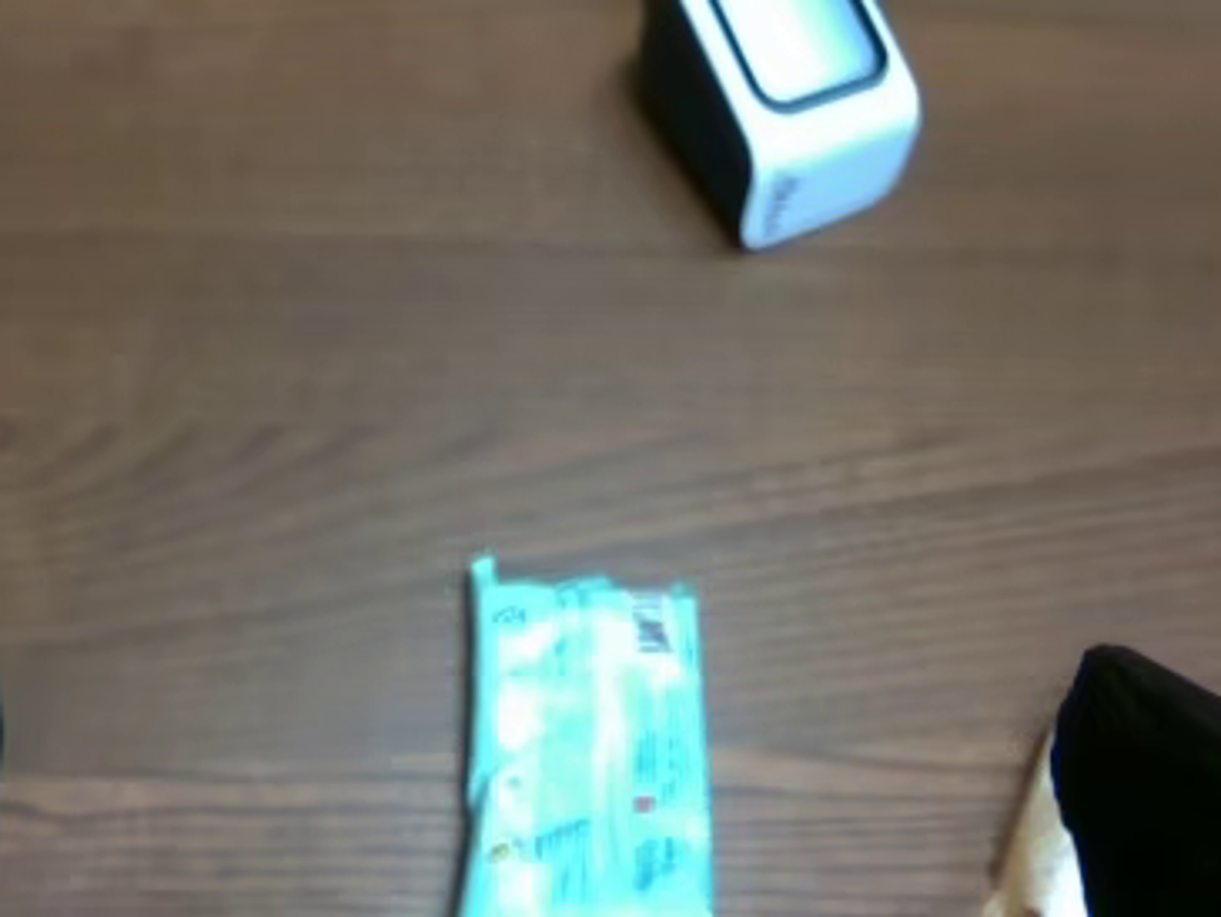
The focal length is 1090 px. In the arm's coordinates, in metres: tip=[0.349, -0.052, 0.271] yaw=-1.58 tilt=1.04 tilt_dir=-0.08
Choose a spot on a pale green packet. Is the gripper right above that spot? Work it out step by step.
Pale green packet: pixel (590, 818)
Spot straight below the gripper: below the picture
Gap right in the picture ≈ 0.062 m
Gap up in the picture ≈ 0.030 m
Picture right, in the arm's axes = (cos(yaw), sin(yaw)) = (cos(-1.58), sin(-1.58)) = (-0.009, -1.000)
Picture up, in the arm's axes = (-sin(yaw), cos(yaw)) = (1.000, -0.009)
Move = gap right × picture right + gap up × picture up = 0.062 × (-0.009, -1.000) + 0.030 × (1.000, -0.009) = (0.029, -0.062) m
Target = tip + move = (0.349, -0.052) + (0.029, -0.062) = (0.378, -0.114) m
Length of the move = √(0.029² + (-0.062)²) = 0.068 m
Lined up (within 0.02 m)? 0.068 ≥ 0.02, so no
